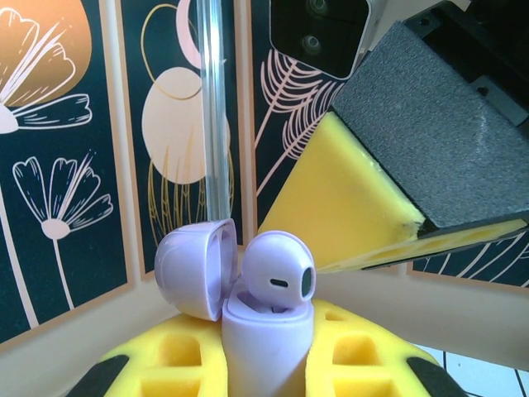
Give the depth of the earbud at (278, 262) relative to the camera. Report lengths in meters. Approximately 0.071 m.
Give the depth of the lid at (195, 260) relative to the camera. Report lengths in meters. Approximately 0.076 m.
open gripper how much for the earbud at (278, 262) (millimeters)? roughly 16 mm
